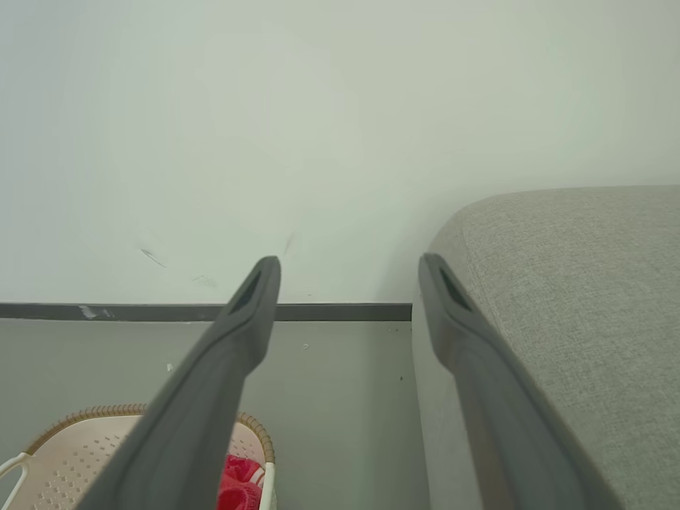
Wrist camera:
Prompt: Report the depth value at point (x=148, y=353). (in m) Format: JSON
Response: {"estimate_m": 0.65}

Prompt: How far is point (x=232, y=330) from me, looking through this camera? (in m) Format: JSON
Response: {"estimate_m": 0.08}

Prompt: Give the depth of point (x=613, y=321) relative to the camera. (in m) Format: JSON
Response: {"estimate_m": 0.21}

